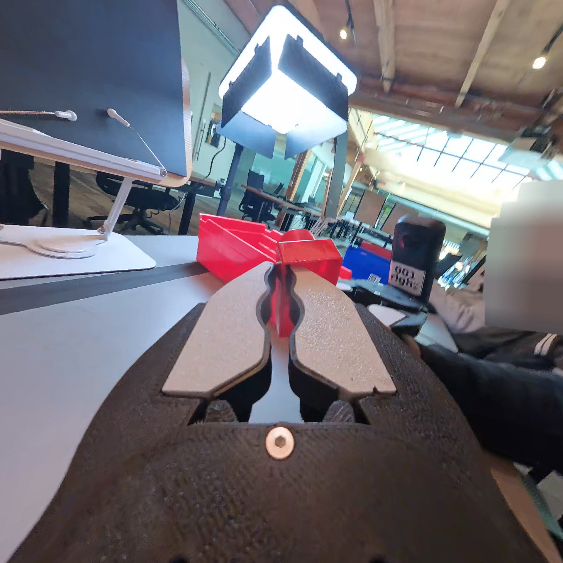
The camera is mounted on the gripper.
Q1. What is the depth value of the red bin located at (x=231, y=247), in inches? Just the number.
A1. 17

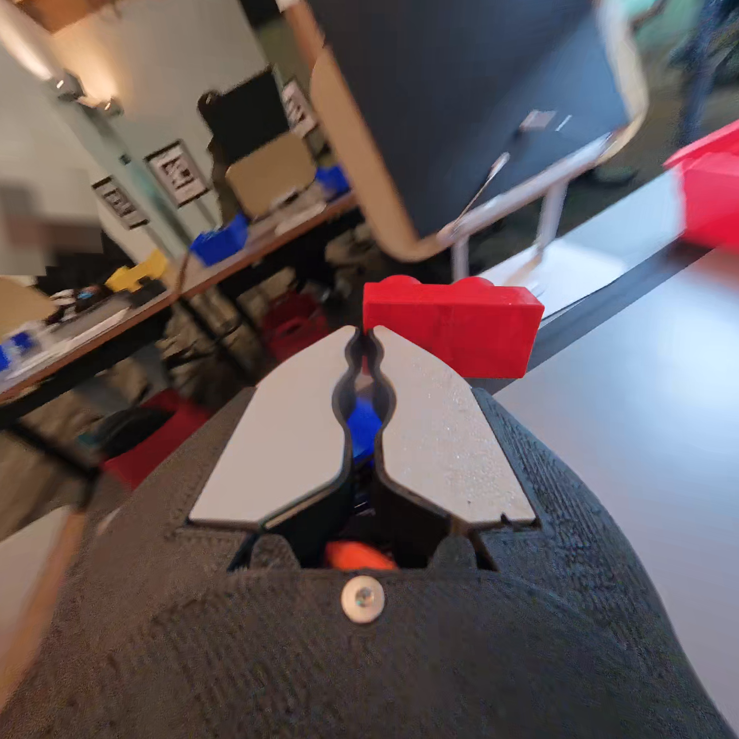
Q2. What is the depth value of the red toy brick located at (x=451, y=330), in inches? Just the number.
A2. 5

